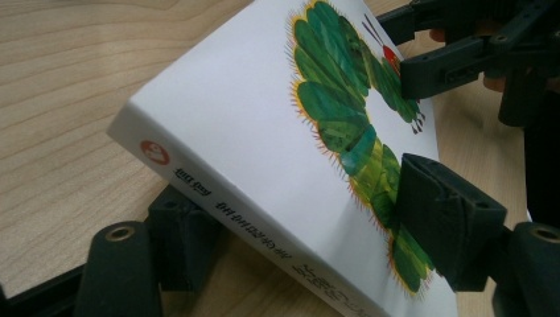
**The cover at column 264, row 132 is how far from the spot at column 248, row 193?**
1.7 centimeters.

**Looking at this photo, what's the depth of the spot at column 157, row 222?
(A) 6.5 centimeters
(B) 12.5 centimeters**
A

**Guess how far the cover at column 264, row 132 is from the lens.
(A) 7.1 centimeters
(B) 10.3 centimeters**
A

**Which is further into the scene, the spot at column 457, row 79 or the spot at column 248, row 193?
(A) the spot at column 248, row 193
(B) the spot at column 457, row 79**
B

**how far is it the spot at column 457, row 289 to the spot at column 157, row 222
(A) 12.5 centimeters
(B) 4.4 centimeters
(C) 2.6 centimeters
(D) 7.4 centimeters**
D

